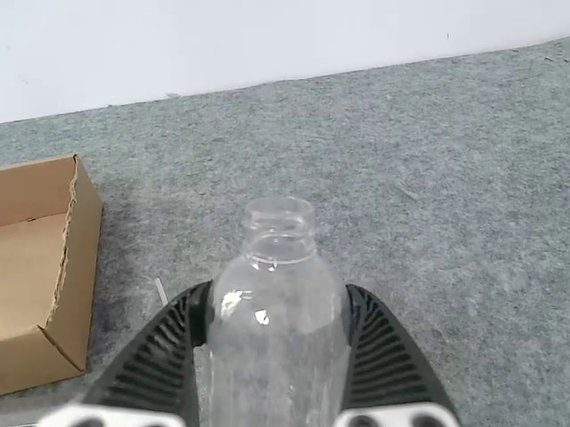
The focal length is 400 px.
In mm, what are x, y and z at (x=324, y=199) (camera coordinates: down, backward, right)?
(-13, -349, 28)

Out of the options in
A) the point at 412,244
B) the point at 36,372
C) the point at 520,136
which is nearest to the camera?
the point at 36,372

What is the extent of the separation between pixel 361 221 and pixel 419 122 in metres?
0.168

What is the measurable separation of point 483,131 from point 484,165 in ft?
0.189

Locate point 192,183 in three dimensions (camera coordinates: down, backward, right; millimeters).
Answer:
(-31, -396, -99)

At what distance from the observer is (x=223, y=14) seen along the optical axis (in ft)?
1.442

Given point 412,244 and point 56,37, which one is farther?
point 56,37

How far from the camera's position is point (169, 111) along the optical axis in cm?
48.1

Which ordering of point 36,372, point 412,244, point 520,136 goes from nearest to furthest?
1. point 36,372
2. point 412,244
3. point 520,136

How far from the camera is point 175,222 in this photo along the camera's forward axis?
359 millimetres

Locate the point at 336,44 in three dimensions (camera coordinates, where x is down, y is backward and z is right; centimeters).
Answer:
(-20.7, -48.8, 5.2)

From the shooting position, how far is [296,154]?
40.3 centimetres

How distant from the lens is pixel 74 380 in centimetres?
24.9

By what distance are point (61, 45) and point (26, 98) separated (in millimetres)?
85

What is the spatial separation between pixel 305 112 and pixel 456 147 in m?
0.166

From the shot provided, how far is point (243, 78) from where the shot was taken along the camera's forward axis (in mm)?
499

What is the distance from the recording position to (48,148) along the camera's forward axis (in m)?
0.454

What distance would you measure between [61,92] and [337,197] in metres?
0.355

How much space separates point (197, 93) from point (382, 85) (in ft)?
0.752

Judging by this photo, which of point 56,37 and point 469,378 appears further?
point 56,37

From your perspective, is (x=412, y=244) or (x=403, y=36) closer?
(x=412, y=244)

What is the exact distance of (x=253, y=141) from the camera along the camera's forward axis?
430mm

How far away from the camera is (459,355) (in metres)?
0.252
